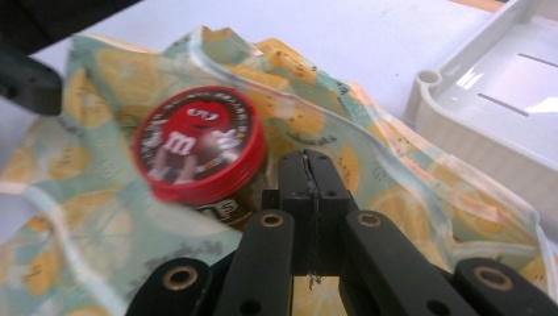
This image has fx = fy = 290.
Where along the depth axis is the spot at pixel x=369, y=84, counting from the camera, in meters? around 0.246 m
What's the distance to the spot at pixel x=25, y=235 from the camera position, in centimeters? around 20.2 cm
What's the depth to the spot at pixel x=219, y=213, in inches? around 5.5 in
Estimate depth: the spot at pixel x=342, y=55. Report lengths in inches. around 10.7 in
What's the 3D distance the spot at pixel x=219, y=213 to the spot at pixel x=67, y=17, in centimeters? around 114.1 cm
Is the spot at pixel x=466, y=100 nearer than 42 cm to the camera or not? yes
